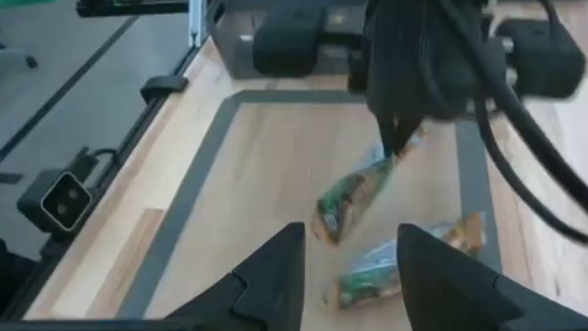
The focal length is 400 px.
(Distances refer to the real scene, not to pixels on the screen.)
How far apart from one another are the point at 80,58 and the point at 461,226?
9.177 ft

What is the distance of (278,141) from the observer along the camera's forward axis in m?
0.441

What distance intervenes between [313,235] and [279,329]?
11.12 inches

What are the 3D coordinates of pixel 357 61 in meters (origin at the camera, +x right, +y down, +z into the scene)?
(0.038, -0.062, 0.236)

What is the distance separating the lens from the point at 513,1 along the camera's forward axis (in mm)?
561

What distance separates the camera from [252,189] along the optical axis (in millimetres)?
399

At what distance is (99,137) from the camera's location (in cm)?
195.8

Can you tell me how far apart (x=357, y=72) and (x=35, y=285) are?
1.097 ft

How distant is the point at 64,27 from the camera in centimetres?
296.1

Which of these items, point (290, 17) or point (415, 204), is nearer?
point (290, 17)

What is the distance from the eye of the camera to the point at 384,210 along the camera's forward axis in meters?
0.353

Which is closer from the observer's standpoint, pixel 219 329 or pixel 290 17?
pixel 219 329

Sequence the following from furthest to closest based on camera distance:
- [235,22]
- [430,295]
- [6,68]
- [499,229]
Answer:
1. [6,68]
2. [235,22]
3. [499,229]
4. [430,295]

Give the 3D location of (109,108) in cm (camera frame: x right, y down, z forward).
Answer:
(-95.5, -29.8, 212.6)

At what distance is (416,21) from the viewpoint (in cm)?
17.9

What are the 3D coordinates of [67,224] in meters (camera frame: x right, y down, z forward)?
(-0.211, 0.055, 0.381)

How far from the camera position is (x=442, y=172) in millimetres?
373

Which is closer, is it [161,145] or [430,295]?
[430,295]

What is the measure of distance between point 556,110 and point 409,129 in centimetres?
23.6

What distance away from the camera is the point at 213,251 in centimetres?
35.5

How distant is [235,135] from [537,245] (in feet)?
1.041

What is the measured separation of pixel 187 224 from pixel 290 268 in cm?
32.1

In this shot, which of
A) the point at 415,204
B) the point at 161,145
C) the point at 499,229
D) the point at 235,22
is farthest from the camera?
the point at 235,22
